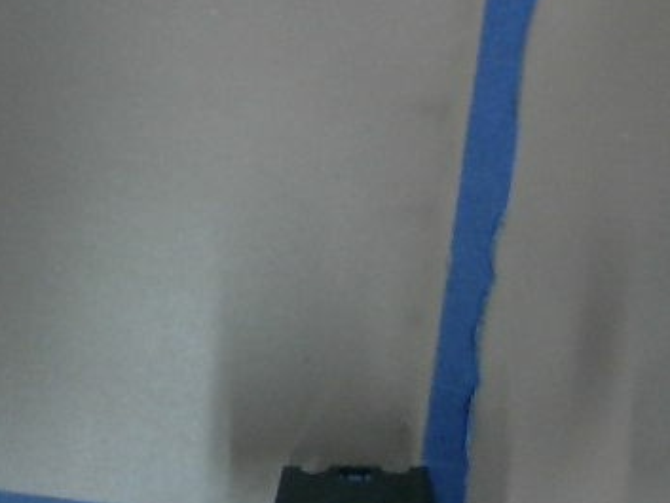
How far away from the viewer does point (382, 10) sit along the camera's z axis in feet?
0.566

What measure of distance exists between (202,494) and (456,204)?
0.079m

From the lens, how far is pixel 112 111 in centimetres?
17.5

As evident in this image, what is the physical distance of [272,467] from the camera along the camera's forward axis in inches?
7.14

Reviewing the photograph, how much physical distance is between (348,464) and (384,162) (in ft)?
0.204

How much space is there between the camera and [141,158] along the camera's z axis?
17.6 cm

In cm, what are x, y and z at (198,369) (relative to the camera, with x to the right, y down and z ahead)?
(-2.8, 2.4, 18.0)

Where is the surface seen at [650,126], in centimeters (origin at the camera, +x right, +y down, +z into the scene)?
(6.1, -2.4, 17.4)

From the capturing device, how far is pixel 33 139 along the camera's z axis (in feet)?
0.578

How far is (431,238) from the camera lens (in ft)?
0.579

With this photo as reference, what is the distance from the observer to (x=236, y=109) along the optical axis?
0.573 ft

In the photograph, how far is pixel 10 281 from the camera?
179 millimetres

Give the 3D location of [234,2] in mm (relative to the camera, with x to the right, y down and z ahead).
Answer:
(-20, -49, 173)

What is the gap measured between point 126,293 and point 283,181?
40 mm

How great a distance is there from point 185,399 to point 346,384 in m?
0.033

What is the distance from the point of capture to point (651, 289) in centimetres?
17.7

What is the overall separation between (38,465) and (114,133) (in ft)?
0.234

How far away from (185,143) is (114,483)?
72 millimetres
